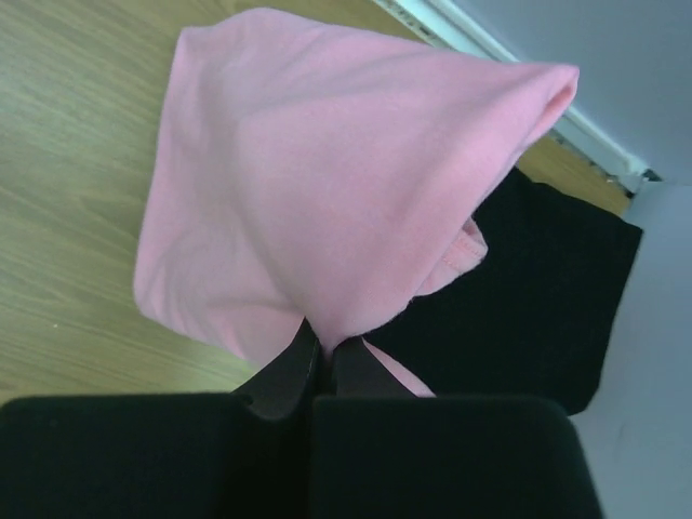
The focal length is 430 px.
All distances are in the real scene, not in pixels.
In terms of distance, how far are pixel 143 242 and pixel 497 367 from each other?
0.307 meters

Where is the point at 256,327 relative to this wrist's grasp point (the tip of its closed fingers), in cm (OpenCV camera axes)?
(-3.8, 1.1, 5.2)

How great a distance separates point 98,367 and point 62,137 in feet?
0.548

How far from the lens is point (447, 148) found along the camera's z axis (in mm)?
137

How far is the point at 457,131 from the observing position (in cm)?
13.9

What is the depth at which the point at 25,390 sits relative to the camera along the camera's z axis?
308mm

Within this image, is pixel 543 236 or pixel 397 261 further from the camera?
pixel 543 236

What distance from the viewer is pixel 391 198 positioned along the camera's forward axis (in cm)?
13.8

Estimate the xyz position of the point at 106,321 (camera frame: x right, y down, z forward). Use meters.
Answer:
(-0.180, 0.044, 0.316)

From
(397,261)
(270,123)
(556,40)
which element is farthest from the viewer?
(556,40)

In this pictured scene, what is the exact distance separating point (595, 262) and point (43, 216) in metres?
0.450

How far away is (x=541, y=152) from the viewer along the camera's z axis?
403 mm

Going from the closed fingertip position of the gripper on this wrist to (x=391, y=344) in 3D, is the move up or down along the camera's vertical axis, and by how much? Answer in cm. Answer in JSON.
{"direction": "down", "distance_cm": 4.7}

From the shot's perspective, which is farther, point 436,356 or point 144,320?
point 436,356

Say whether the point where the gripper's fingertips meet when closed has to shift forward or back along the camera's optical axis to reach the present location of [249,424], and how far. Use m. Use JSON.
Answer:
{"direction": "back", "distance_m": 0.107}

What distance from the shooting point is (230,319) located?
217mm

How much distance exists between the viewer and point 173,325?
0.290 metres

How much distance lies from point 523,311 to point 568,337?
0.055m

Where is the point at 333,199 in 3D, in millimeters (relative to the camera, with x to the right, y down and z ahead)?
(-5, -22, 148)

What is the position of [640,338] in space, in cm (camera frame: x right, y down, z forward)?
(28.9, 7.5, 41.7)

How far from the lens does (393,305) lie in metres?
0.127

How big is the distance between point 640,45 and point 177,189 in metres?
0.338

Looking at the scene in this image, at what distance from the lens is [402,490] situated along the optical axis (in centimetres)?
3.0

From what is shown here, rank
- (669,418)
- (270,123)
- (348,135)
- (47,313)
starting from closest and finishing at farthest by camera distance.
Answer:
1. (348,135)
2. (270,123)
3. (47,313)
4. (669,418)

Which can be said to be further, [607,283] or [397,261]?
[607,283]

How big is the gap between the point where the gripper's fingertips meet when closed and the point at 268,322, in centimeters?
5.5

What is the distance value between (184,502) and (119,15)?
1.121 feet
